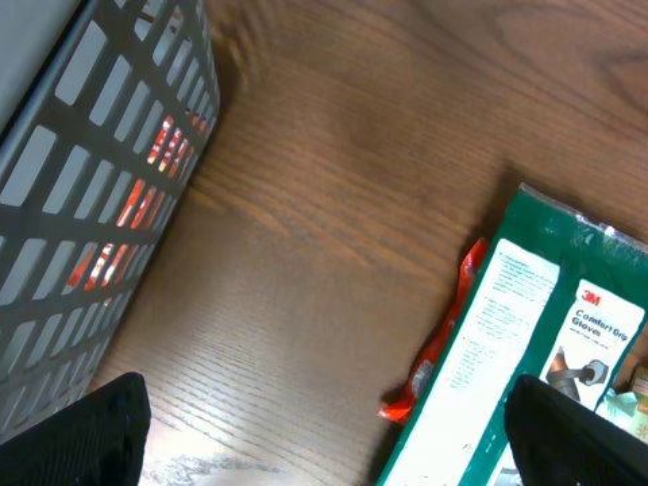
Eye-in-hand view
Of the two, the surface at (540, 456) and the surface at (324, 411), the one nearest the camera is the surface at (540, 456).
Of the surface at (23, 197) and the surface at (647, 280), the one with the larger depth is the surface at (647, 280).
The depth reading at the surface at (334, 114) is 37.8cm.
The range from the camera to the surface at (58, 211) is 16.1cm.
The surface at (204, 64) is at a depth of 24.9cm.
